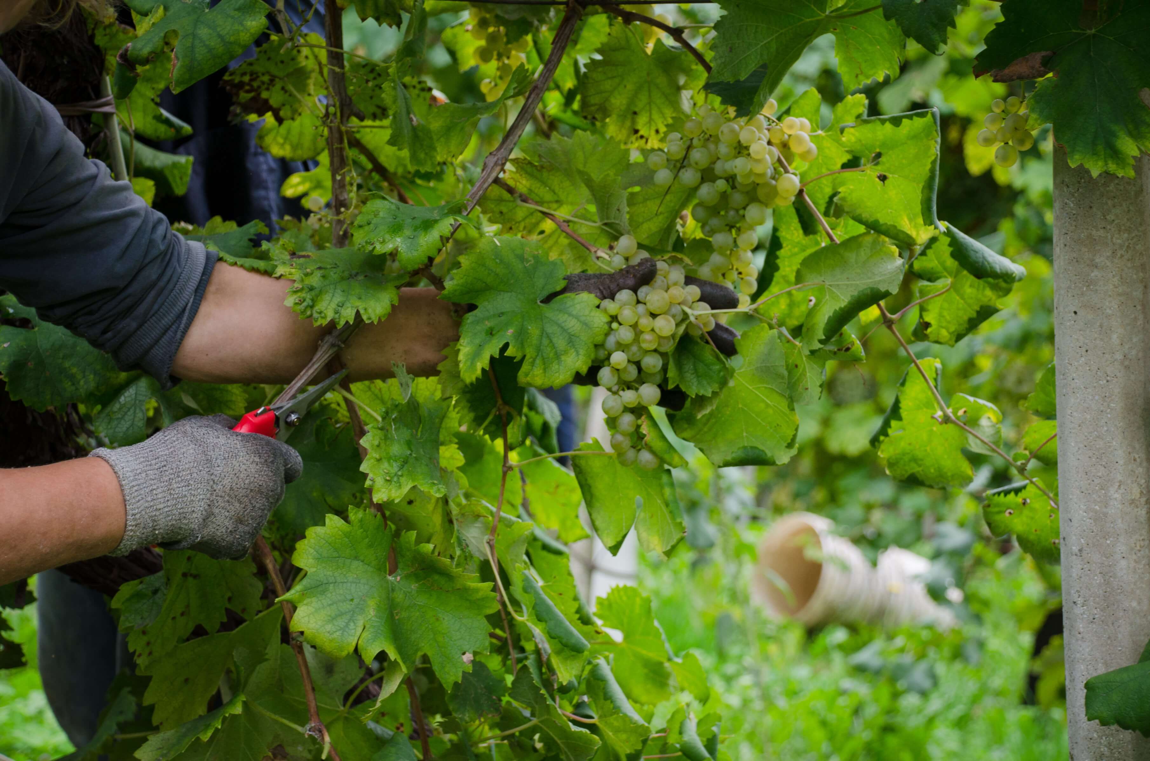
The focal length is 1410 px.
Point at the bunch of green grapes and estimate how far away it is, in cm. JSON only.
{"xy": [643, 347], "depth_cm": 96.7}
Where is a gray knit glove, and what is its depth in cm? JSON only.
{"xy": [200, 486], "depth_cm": 92.6}
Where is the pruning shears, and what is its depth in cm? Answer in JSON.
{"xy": [285, 412], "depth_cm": 99.4}
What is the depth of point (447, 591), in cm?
93.4
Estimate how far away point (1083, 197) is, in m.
0.959
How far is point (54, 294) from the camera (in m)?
1.024
